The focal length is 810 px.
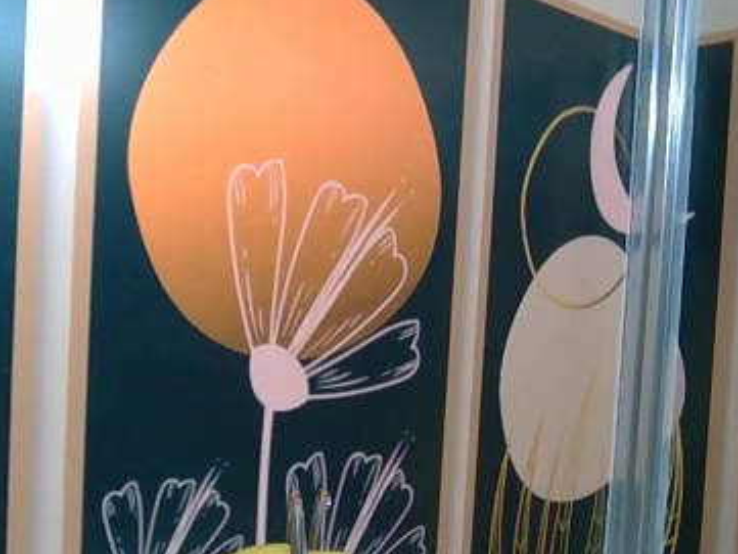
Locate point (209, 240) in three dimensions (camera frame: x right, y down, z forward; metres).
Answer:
(-0.099, -0.023, 0.496)

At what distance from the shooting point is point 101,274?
1.468ft

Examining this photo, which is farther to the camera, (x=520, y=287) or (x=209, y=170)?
(x=520, y=287)

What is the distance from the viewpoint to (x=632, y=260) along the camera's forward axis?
0.83 m

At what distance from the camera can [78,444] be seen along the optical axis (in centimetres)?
44.3

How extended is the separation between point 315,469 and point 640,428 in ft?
1.31

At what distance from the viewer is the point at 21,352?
41.7 centimetres

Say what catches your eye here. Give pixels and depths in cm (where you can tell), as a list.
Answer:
- ring (297, 550)
- aluminium post (655, 213): 82.1 cm

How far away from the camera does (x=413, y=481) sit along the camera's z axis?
25.04 inches

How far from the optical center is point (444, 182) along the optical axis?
64.2 centimetres

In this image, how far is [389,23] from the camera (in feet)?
1.94

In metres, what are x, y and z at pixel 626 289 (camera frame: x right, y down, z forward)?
(0.253, 0.013, 0.831)

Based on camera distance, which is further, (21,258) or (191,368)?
(191,368)

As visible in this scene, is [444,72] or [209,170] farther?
[444,72]

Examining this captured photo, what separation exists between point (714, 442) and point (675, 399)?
2.06 inches

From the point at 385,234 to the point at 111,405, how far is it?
241mm

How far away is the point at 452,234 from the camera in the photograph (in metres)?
0.65

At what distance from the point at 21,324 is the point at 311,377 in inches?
8.23
